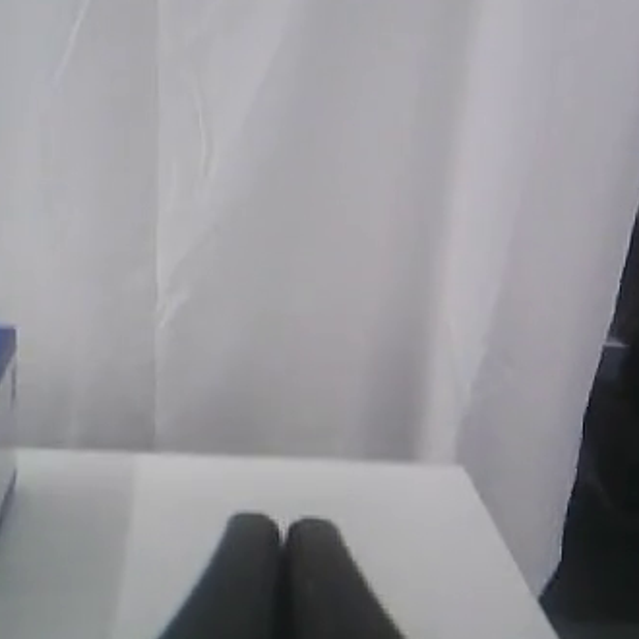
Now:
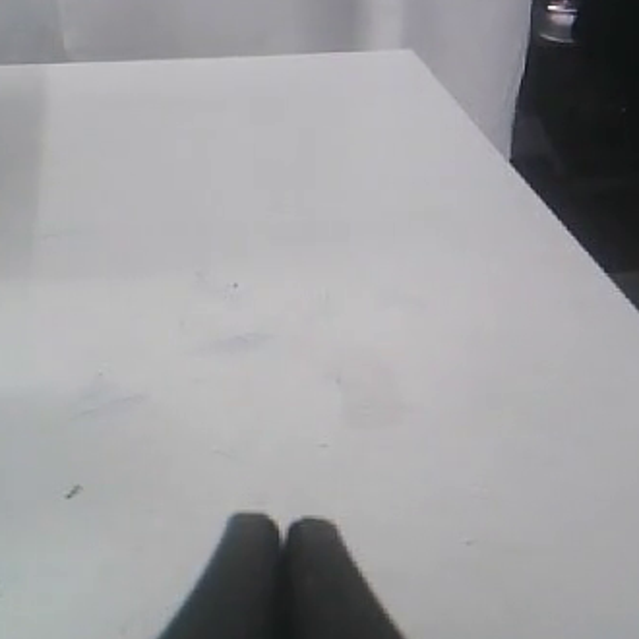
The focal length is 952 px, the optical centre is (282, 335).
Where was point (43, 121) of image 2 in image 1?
[129, 520]
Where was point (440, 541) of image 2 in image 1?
out of view
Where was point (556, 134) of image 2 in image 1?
[605, 465]
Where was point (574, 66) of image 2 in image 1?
[624, 403]
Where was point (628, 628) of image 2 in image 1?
out of view
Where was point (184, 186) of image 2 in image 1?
hidden
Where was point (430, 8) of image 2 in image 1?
[479, 424]
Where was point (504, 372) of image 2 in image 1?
out of view
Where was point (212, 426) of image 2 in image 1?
out of view
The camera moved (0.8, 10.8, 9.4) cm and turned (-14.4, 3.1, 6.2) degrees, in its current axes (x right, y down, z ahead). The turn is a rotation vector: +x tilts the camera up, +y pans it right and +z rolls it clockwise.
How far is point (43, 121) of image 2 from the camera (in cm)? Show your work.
Match in image 1: (129, 520)
Lens distortion: small
Without the rotation = (129, 520) rotated by (14.4, -3.1, -6.2) degrees = (87, 297)
Shift in y = 297 - 121 = 176 px
Pixels from centre = 297 - 335 = -38 px
Depth = (focal length · move down - pixels from centre · move ahead) / shift = (952 · 10.8 - (-38) · 9.4) / 176 = (10281.6 - (-357.2)) / 176 = 10638.8 / 176 = 60.4 cm
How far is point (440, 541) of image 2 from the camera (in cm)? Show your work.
Match in image 1: out of view, so can't triangulate
Depth ≈ 33.2 cm
